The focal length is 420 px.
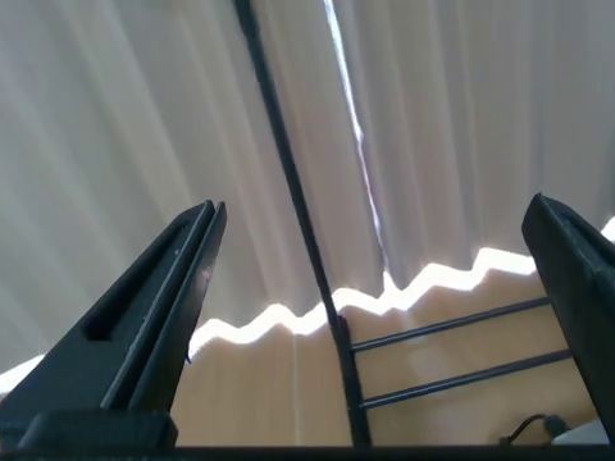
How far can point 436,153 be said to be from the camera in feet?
3.33

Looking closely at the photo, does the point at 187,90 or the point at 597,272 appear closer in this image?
the point at 597,272

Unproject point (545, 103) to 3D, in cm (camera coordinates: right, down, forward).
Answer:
(57.8, -31.1, 96.2)

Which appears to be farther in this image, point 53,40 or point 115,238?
point 115,238

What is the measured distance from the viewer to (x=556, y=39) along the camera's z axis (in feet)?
2.92

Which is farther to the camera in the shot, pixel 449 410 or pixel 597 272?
pixel 449 410

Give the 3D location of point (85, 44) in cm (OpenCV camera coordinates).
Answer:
(-44.2, -37.3, 86.0)

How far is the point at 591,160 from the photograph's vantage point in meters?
1.04

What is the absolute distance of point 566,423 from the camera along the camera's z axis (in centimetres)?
77.3

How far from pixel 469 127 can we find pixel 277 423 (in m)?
0.84

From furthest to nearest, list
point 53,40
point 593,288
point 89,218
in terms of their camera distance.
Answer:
1. point 89,218
2. point 53,40
3. point 593,288

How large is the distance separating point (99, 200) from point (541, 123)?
43.00 inches

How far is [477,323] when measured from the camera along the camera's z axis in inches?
41.44

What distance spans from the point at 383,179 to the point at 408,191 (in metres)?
0.08

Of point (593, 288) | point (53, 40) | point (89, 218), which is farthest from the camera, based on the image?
point (89, 218)

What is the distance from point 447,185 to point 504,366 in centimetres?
46.3

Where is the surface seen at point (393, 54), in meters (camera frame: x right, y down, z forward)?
(0.190, -0.388, 0.898)

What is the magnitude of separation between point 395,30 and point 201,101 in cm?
44.6

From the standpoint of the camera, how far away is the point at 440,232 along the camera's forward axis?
3.714 feet

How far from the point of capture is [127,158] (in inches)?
38.60

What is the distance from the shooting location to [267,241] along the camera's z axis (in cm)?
109.4

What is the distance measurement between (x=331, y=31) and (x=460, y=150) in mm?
423

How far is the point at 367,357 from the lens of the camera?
1049 mm
